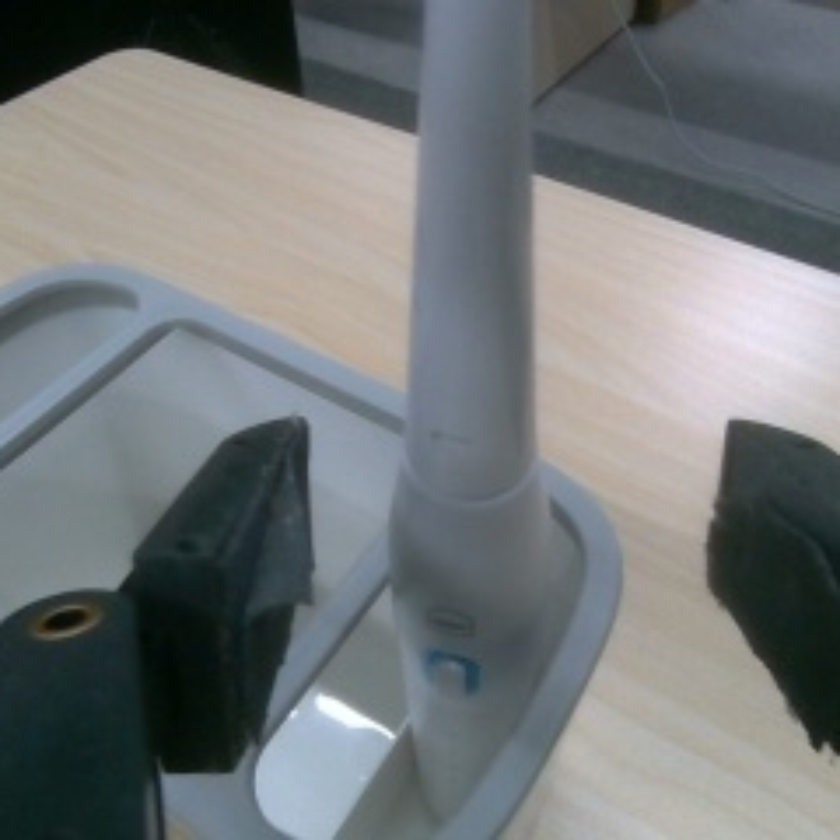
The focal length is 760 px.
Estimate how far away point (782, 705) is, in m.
0.219
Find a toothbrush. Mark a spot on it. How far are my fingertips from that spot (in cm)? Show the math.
Where the fingertips would meet: at (503, 464), depth ≈ 11.2 cm
Toothbrush: at (467, 526), depth ≈ 9.1 cm
Ahead = object depth - fingertip depth = 9.1 - 11.2 = -2.1 cm
Right of the fingertips ≈ -0.6 cm
Down from the fingertips ≈ 0.6 cm
Total distance = sqrt(ahead^2 + right^2 + down^2) = sqrt((-2.1)^2 + (-0.6)^2 + 0.6^2) = 2.3 cm
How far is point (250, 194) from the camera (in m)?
0.390
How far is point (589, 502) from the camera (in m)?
0.129
